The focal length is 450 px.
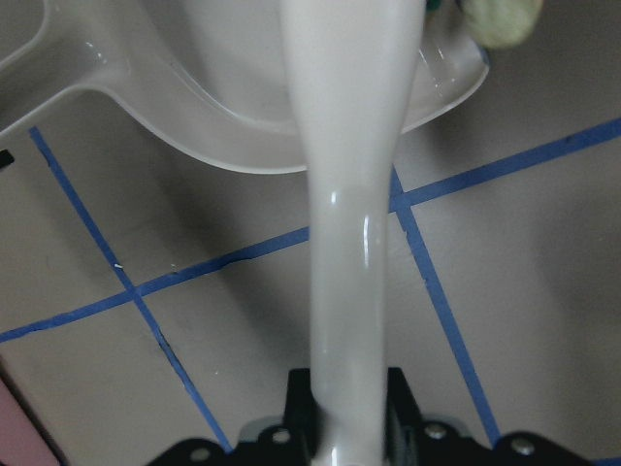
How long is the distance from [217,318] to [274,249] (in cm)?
8.7

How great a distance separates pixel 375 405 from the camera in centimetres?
13.0

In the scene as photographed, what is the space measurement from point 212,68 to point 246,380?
25.1cm

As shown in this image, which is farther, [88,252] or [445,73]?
[88,252]

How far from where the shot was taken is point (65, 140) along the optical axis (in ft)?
1.110

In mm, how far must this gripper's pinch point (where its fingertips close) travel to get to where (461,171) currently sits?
165

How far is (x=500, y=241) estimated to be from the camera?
0.920ft

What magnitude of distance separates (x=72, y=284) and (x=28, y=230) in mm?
59

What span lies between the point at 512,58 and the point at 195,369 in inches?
13.33

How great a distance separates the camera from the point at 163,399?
425 mm

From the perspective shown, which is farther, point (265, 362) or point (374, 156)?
point (265, 362)

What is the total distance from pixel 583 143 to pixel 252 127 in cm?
19.3

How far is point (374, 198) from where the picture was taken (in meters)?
0.125

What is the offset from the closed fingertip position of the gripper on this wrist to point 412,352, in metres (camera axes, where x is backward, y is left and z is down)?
(-0.170, -0.062, 0.029)

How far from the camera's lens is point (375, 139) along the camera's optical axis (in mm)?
123

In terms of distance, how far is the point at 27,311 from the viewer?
42.8cm

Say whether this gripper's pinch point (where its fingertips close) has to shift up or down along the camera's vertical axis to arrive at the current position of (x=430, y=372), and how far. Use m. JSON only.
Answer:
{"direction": "down", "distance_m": 0.044}

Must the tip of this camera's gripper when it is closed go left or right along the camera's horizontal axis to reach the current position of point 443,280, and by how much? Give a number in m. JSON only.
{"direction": "right", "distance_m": 0.076}

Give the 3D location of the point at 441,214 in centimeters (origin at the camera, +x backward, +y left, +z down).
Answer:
(-28.4, -8.1, -1.3)

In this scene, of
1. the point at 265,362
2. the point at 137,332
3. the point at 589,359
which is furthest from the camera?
the point at 137,332

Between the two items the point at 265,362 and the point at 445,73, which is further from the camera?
the point at 265,362

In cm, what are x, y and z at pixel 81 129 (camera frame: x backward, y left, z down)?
(-33.1, 17.0, -7.7)

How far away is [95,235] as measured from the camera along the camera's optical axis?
1.205 ft

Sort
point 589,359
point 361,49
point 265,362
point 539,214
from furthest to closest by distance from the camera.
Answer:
point 265,362 → point 589,359 → point 539,214 → point 361,49

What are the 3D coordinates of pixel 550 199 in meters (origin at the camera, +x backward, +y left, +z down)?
(-0.263, -0.140, -0.021)

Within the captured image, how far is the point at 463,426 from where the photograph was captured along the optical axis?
1.113 feet

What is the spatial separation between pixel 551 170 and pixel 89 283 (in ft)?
1.198
